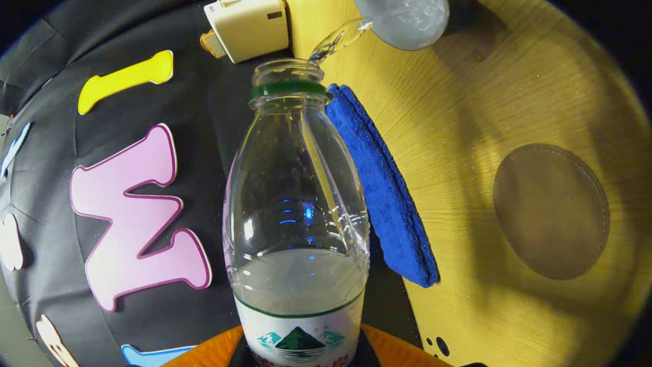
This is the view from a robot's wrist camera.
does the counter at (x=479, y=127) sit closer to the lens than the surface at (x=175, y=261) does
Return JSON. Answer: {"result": true}
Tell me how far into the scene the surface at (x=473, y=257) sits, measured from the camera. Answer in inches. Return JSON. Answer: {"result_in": 8.7}
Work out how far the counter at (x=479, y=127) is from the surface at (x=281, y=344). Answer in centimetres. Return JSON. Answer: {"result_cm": 20.5}
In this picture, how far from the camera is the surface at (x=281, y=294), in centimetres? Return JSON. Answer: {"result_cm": 7.9}
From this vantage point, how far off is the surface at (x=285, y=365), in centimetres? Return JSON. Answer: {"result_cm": 7.9}
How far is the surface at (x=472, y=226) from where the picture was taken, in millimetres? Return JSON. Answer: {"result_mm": 212}
